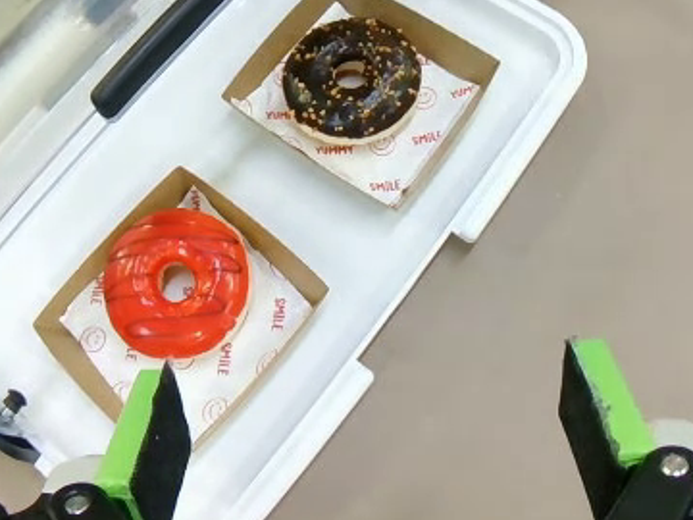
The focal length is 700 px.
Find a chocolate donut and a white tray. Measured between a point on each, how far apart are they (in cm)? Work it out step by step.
Chocolate donut: at (353, 70), depth ~ 46.4 cm
White tray: at (370, 251), depth ~ 43.8 cm
Offset in the image plane ~ 11.8 cm
Depth offset = 46.4 - 43.8 = 2.6 cm
Distance = sqrt(offset in the image plane**2 + depth offset**2) = sqrt(11.8**2 + 2.6**2) = 12.1 cm
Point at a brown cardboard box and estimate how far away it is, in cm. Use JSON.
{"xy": [166, 195], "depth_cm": 43.6}
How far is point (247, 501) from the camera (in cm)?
36.5
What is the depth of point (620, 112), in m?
0.48
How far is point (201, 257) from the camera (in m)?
0.40
